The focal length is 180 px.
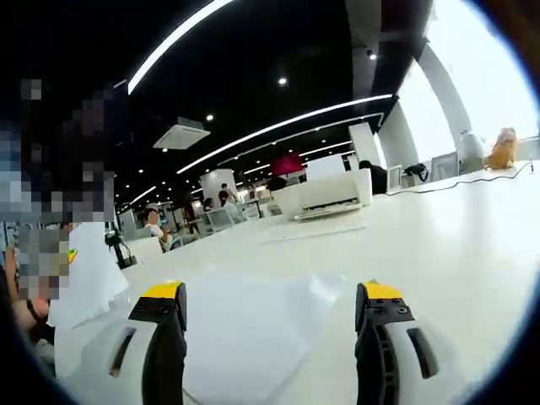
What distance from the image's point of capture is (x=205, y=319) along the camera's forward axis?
16.5cm

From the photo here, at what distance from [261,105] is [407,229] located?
3644 millimetres

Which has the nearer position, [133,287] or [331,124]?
[133,287]

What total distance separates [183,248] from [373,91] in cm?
457.2

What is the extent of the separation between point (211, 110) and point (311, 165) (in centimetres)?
282.1

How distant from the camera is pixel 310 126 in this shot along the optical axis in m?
4.689

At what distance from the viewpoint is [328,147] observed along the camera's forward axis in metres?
5.531

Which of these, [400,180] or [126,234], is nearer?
[400,180]

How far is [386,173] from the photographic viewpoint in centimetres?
216.8

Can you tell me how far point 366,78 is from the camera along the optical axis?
2488mm

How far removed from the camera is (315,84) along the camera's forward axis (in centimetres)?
277.9

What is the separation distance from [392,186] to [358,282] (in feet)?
8.496

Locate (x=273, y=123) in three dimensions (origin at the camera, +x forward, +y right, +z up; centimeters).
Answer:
(398.9, 8.1, 196.8)

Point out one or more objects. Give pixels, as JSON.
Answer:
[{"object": "white counter", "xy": [422, 245]}, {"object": "raised sheet", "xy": [83, 278]}, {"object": "white table", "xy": [456, 245]}]

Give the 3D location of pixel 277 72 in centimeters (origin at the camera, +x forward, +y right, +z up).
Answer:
(229.5, 10.9, 215.1)

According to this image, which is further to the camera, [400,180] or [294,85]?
[294,85]

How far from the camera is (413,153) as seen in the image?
3316mm

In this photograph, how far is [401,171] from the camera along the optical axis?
6.828 ft
